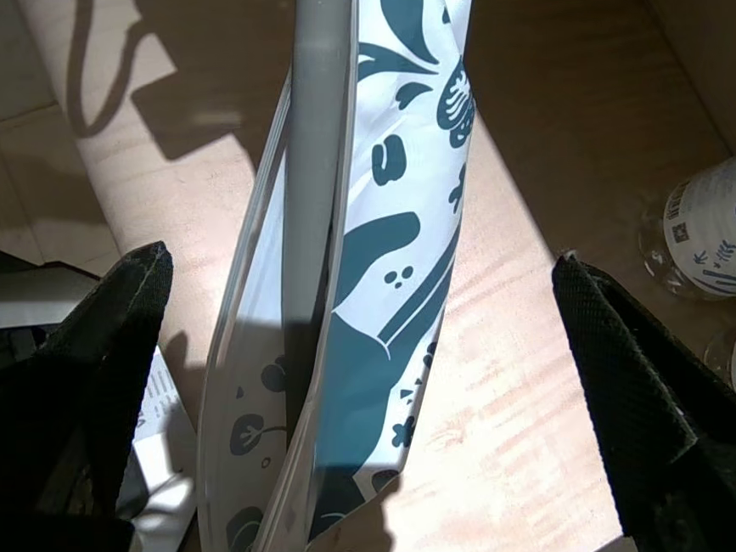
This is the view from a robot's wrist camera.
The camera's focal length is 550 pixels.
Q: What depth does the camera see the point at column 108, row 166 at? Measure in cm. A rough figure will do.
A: About 27 centimeters.
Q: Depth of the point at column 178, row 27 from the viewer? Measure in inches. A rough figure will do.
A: About 11 inches.
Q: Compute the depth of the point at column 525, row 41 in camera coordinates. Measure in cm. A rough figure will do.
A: About 34 centimeters.
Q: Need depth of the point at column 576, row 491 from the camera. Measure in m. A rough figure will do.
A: About 0.29 meters.
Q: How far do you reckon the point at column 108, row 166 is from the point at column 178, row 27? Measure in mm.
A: About 86 millimeters.
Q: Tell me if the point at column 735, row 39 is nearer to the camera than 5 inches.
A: No.
